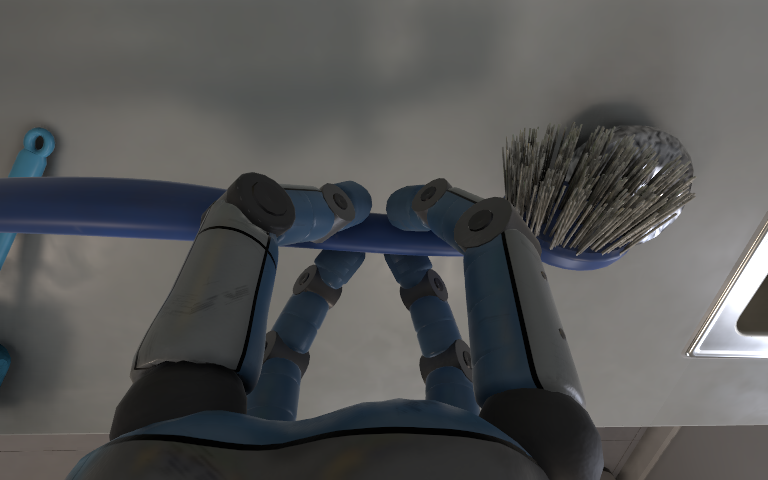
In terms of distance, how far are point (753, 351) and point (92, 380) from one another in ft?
1.744

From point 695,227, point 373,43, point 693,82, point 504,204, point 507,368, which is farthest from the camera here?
point 695,227

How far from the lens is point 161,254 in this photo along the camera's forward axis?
0.672 ft

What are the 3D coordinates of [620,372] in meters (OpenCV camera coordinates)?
(0.203, 0.114, 0.283)

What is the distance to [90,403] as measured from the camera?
252 mm

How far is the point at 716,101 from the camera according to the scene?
0.191 meters

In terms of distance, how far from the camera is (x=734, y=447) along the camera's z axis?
4.258ft

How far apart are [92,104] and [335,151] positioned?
124mm

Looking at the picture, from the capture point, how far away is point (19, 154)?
169 millimetres

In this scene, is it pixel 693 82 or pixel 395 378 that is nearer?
pixel 693 82

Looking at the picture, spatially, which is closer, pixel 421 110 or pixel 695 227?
pixel 421 110

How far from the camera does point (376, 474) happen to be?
2.8 cm

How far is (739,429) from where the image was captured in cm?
128.4

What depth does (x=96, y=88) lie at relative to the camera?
0.541ft

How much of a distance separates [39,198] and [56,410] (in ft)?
0.795

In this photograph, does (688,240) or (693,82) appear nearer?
(693,82)

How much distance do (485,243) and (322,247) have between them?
0.215ft

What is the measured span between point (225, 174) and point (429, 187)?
137 mm

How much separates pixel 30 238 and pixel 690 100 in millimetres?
393

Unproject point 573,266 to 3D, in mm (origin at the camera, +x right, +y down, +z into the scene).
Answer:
(59, 8, 102)

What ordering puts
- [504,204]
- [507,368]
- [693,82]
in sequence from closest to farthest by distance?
[507,368]
[504,204]
[693,82]

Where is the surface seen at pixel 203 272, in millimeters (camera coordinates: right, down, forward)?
(-29, 5, 54)

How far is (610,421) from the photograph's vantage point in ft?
1.020
